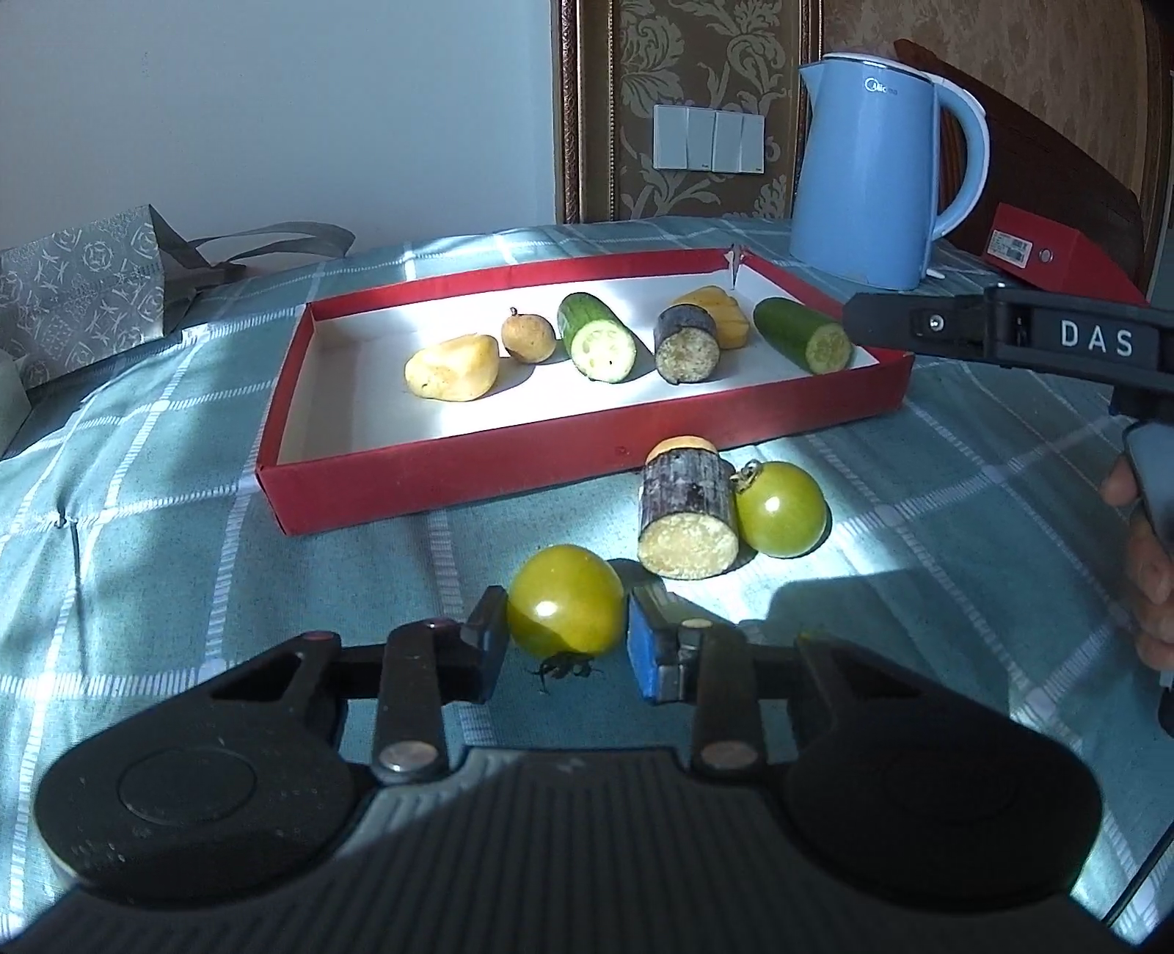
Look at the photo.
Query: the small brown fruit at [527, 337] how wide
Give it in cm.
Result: 3.0 centimetres
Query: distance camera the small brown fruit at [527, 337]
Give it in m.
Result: 0.284 metres
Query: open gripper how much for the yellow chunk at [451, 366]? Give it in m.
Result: 0.031 metres
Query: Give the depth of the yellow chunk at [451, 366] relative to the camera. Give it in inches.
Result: 10.1 inches
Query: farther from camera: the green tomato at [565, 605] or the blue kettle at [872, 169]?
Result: the blue kettle
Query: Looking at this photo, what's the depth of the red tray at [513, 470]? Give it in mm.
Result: 205 millimetres
